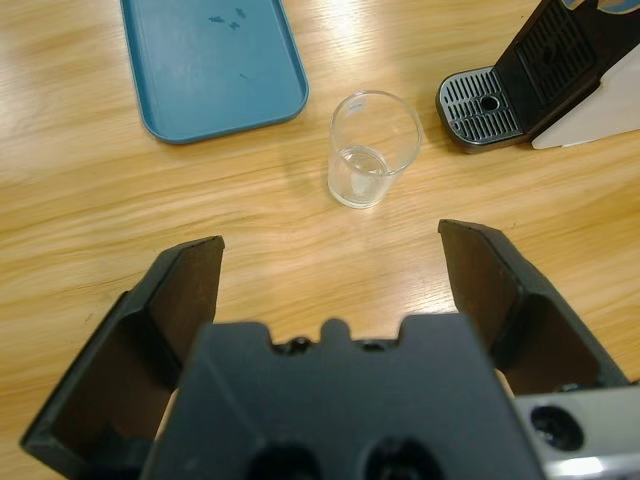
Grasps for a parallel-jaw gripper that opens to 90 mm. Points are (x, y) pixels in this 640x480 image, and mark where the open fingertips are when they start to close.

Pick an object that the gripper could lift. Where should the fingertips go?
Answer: [[321, 130], [418, 169]]

